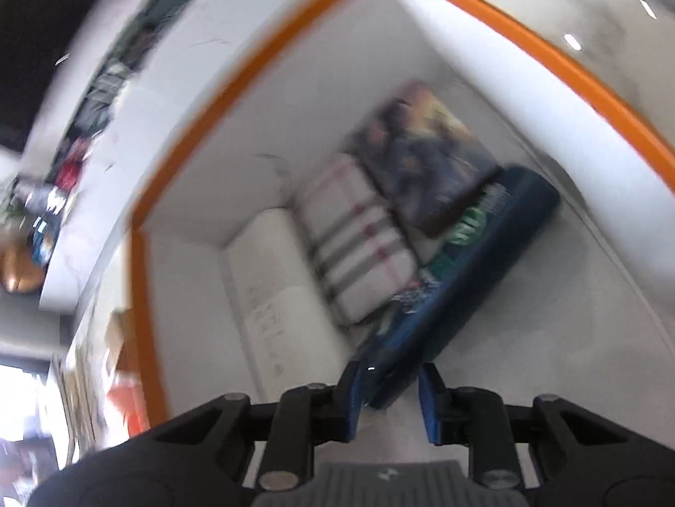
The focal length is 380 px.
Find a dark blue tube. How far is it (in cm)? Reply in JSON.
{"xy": [462, 265], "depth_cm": 16.9}
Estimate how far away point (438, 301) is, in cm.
17.2
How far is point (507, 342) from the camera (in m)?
0.180
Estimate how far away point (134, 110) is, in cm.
123.9
